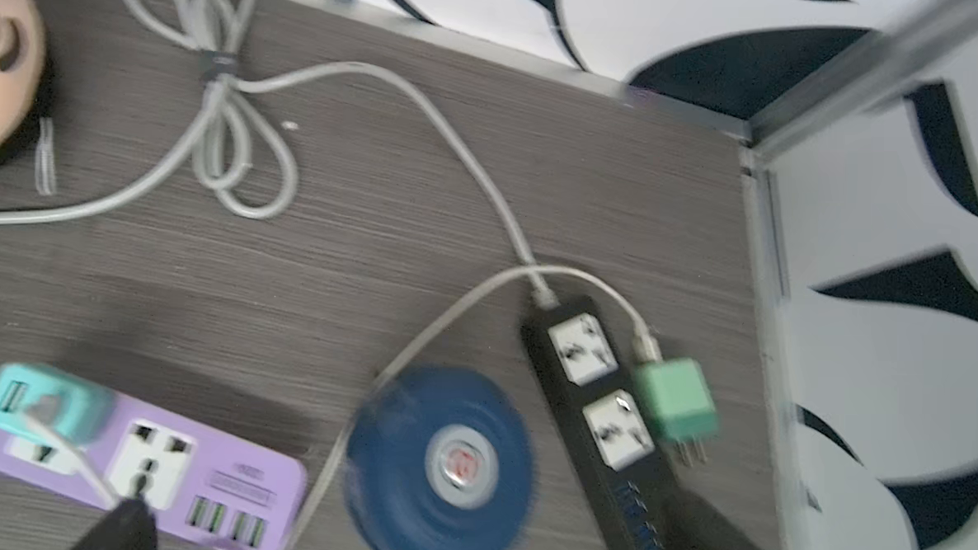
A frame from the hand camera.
Which object is closer to the gripper's fingertips, the green adapter or the black power strip at pixel x=595, y=429? -> The black power strip
Could you check whether the gripper is right or left of the purple power strip at pixel x=213, y=473 in this image? -> Right
Would a 24cm advance of the gripper push its fingertips past the spot where they're even with the purple power strip at pixel x=213, y=473? (Y/N) -> Y
